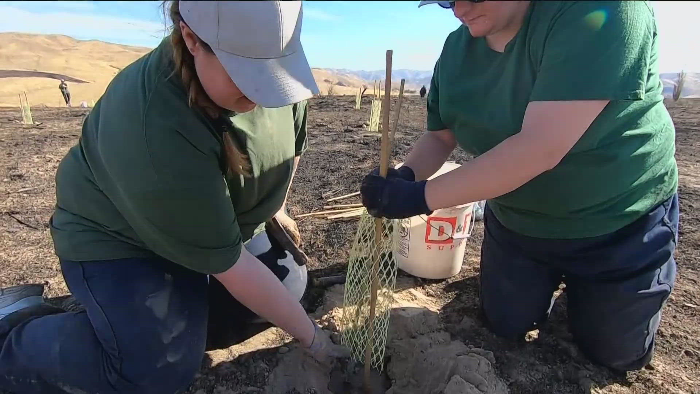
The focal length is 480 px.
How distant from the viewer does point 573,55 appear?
1100 millimetres

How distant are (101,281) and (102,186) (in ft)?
0.99

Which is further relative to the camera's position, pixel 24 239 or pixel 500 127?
pixel 24 239

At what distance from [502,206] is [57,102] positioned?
10.9m

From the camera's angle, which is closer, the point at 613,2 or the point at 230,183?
the point at 613,2

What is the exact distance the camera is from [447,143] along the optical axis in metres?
1.80

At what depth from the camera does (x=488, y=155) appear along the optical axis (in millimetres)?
1217

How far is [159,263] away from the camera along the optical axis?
60.0 inches

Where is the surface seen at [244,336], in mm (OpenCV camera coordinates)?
(-410, 540, 1864)

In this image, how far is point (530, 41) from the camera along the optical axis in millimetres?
1223

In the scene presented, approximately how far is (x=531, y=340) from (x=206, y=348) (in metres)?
1.27

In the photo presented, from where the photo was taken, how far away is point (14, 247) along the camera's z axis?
7.89ft

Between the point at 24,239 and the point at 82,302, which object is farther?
the point at 24,239

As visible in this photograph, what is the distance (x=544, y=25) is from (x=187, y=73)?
870mm

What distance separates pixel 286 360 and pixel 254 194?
0.65m

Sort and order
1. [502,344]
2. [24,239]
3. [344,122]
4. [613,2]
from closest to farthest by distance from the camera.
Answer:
[613,2], [502,344], [24,239], [344,122]

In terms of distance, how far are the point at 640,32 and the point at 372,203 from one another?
0.76 meters

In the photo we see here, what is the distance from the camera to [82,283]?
1468 mm

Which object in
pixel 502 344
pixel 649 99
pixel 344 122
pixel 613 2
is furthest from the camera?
pixel 344 122

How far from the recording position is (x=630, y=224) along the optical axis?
5.23ft

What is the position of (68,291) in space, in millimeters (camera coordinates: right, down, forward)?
(-1212, 408, 2068)

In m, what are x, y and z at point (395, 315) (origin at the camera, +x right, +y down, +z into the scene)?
(0.19, 0.48, 1.95)

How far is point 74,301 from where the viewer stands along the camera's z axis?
2.00 metres
